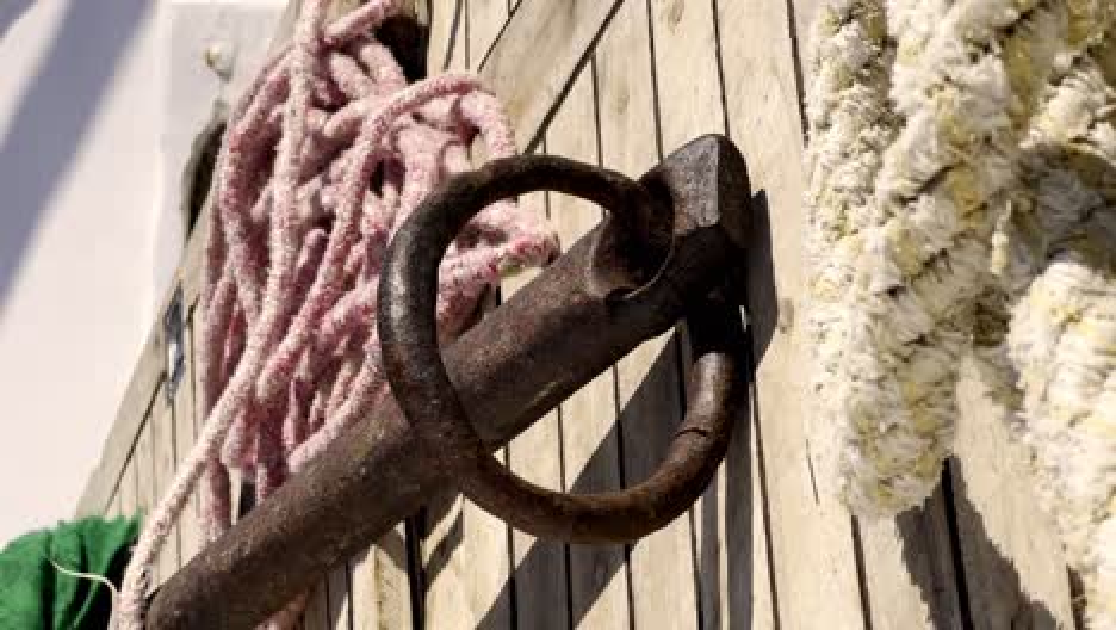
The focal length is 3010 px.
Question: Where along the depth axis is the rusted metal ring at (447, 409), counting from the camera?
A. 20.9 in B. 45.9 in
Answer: B

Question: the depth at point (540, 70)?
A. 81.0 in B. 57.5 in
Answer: B

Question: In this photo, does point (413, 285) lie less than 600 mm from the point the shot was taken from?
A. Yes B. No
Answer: B

